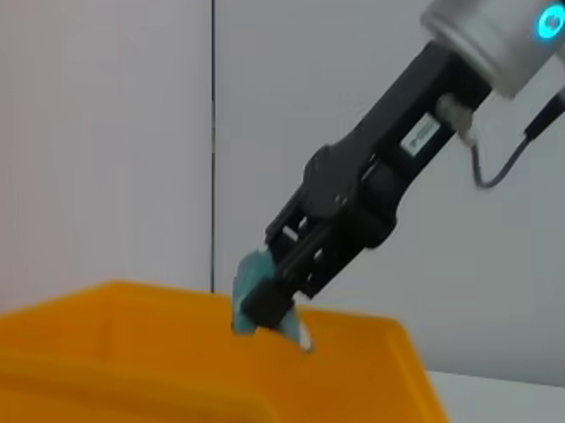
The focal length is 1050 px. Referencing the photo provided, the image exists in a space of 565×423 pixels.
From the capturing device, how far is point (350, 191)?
0.450m

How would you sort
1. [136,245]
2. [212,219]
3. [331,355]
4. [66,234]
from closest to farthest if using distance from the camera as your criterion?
[331,355]
[66,234]
[136,245]
[212,219]

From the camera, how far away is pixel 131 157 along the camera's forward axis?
2.531 ft

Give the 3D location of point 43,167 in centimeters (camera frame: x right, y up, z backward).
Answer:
(-14.7, 2.7, -66.8)

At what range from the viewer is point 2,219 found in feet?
2.079

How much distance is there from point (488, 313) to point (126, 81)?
33.6cm

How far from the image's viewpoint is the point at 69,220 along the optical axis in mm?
700

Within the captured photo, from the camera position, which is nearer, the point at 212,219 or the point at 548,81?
the point at 548,81

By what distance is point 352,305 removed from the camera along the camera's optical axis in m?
0.877

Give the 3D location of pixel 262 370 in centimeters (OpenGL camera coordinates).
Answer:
(-1.1, -8.5, -55.8)

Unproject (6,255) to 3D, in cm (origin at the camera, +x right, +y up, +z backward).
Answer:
(-16.3, -2.7, -63.9)

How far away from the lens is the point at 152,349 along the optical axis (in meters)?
0.590

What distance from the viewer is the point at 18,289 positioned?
653 mm

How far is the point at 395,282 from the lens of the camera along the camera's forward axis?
2.825 feet

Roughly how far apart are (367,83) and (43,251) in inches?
12.05

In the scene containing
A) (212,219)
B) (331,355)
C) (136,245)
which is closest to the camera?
(331,355)

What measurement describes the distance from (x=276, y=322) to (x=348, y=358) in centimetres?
6.3

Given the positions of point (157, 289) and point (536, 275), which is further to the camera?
point (536, 275)

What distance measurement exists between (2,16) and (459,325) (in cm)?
43.0

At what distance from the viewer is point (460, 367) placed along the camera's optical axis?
0.851 m

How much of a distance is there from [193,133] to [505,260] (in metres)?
0.272

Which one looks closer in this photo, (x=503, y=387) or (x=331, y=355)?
(x=331, y=355)
